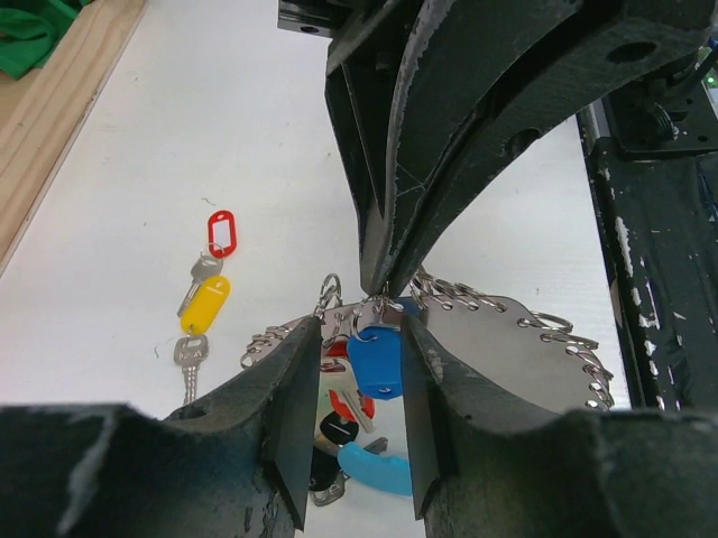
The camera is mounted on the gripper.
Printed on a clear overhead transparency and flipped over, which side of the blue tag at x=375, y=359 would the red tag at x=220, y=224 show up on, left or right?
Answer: right
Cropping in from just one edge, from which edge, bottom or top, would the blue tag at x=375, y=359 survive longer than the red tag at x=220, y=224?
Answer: top
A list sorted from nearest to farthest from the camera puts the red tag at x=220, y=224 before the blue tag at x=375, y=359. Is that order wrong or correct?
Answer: wrong
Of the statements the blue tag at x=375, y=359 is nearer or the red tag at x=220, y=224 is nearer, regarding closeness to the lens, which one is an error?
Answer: the red tag is nearer
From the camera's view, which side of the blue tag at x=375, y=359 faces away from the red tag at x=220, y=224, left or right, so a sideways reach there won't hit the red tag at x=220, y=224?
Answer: right
